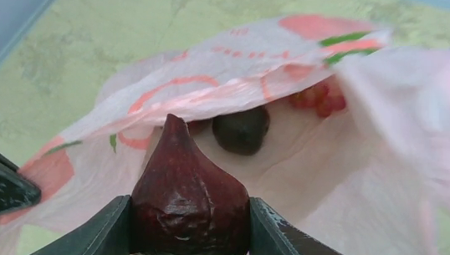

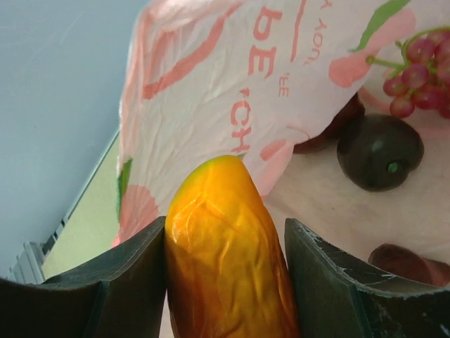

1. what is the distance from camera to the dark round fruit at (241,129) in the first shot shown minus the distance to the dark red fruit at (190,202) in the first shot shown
Around 275 mm deeper.
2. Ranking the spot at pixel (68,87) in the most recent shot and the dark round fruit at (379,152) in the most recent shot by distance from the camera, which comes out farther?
The spot at pixel (68,87) in the most recent shot, I'd say.
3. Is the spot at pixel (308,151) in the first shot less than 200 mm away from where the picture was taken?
Nope.
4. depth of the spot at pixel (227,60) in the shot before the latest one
Estimated at 244 mm.
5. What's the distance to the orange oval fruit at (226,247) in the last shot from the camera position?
It's 112 mm away.
